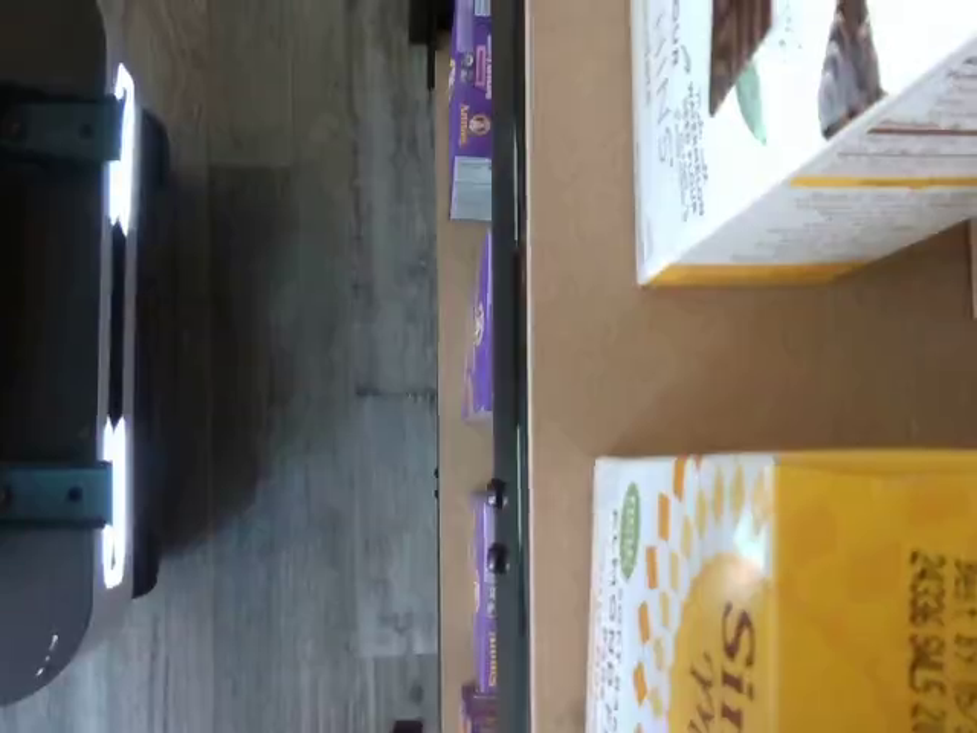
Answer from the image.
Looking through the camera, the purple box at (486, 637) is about 0.69 meters away.
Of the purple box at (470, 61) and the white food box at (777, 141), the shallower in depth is the white food box.
